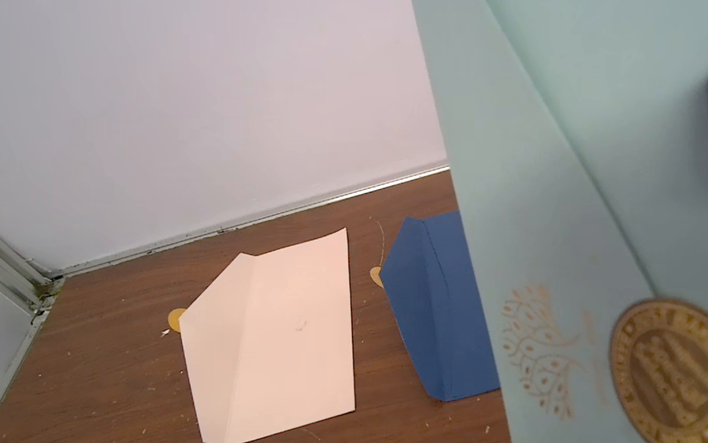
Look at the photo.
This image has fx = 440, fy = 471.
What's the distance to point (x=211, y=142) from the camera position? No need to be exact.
58 cm
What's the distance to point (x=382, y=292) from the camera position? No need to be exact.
45 cm
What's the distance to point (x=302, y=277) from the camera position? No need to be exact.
50 cm
